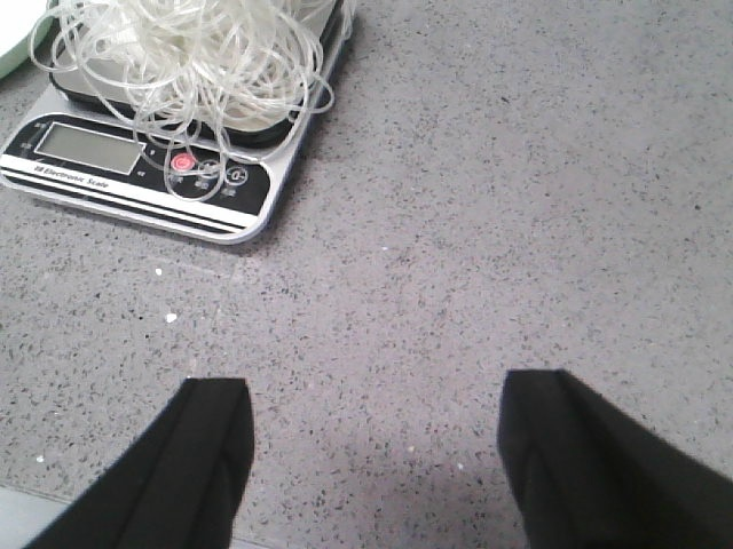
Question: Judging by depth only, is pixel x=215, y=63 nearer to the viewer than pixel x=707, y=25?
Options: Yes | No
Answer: Yes

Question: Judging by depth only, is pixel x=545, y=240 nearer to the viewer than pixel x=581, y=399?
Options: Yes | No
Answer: No

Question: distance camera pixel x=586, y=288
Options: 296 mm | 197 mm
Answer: 296 mm

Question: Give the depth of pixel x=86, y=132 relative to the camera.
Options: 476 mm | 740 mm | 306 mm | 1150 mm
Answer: 306 mm

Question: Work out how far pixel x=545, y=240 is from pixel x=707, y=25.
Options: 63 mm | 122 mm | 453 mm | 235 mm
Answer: 235 mm

